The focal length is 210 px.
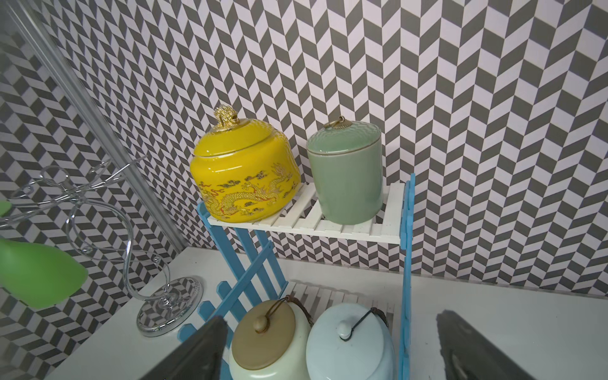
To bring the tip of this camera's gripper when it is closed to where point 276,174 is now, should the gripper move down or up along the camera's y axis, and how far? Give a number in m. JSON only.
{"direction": "up", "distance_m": 0.078}

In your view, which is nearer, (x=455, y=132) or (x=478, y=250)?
(x=455, y=132)

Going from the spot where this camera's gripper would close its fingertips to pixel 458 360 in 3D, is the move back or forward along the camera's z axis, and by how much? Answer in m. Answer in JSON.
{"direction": "back", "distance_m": 0.018}

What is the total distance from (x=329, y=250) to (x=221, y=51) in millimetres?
444

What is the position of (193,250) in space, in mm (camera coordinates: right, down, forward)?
(-417, 162, 704)

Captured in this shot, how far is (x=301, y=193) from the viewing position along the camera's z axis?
32.0 centimetres

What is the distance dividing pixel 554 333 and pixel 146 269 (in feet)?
3.362

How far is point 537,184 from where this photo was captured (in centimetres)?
33.1

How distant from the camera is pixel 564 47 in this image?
0.250 metres

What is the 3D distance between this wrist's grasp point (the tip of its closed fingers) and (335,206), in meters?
0.144

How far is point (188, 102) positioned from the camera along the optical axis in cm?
45.2

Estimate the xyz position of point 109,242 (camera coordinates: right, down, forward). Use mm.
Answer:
(-598, 117, 604)

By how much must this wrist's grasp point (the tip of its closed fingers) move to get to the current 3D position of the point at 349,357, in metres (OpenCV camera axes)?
(0.033, 0.132, 0.168)

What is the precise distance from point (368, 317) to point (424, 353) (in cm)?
16.5

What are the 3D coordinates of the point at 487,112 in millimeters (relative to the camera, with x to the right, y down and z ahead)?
(242, -116, 305)

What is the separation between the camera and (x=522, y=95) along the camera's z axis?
0.930ft

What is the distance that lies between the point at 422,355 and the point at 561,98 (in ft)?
1.347

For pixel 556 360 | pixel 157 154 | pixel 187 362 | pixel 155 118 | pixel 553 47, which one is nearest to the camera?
pixel 187 362

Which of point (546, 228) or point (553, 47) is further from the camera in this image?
point (546, 228)

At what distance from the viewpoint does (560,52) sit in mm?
253

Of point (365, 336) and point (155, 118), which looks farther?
point (155, 118)

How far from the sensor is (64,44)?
483 millimetres

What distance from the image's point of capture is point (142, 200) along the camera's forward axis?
0.672 metres

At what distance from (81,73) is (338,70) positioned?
0.638 metres

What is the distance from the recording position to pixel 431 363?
0.359 metres

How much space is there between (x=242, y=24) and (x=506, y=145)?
17.54 inches

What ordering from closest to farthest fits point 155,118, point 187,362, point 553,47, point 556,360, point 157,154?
point 187,362 → point 553,47 → point 556,360 → point 155,118 → point 157,154
